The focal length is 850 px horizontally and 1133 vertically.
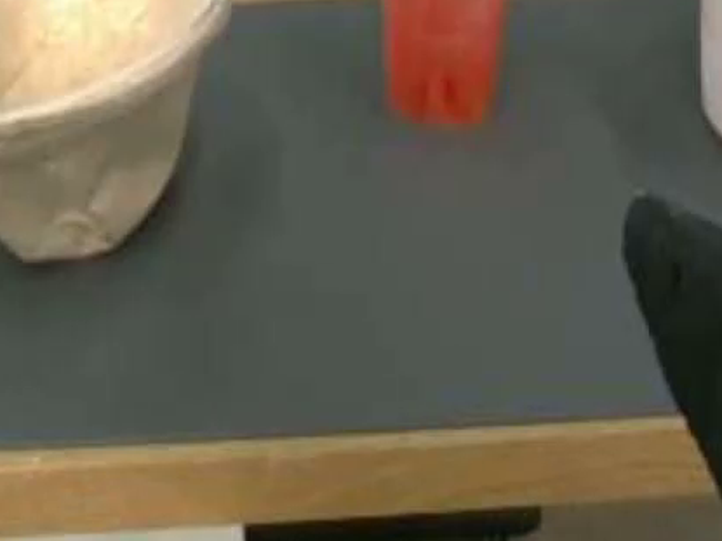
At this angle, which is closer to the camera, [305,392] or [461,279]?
[305,392]

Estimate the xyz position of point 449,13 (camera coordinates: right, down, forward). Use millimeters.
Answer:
(41, -92, 411)

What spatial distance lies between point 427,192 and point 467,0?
7.7cm

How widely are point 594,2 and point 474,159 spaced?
222mm

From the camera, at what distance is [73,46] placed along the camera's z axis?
16.00 inches

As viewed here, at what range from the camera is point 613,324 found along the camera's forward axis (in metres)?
0.312

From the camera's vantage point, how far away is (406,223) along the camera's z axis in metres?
0.363

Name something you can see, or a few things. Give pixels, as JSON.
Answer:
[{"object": "tilted beige pulp bowl", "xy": [47, 82]}]

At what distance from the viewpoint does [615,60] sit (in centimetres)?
50.0

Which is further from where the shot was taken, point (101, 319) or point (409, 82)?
point (409, 82)

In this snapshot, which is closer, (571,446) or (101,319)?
(571,446)

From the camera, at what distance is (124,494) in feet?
0.851

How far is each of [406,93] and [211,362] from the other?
0.186m

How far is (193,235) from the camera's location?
1.159ft

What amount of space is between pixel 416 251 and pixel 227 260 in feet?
0.248

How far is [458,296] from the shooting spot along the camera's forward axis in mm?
323

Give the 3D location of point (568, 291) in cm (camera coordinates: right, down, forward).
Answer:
(7.4, 0.5, 32.7)

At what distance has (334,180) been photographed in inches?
15.46
